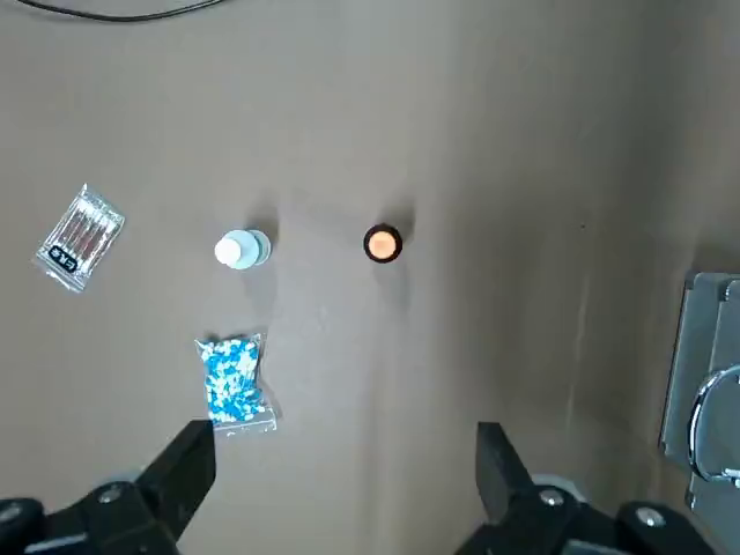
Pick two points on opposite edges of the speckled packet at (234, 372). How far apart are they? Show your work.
Real size ~ 13.1 cm
Endpoints: (229, 339), (244, 431)
Size in pixels = sqrt((244 - 229)**2 + (431 - 339)**2) = 93 px
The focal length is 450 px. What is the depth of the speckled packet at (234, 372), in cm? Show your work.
Distance from the camera = focal length * real size / size in pixels = 450 * 13.1 / 93 = 63.4 cm
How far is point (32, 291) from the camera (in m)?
0.610
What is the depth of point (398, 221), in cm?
57.5
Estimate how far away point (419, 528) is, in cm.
61.9
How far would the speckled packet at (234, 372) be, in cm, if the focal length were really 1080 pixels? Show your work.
Distance from the camera = focal length * real size / size in pixels = 1080 * 13.1 / 93 = 152.1 cm
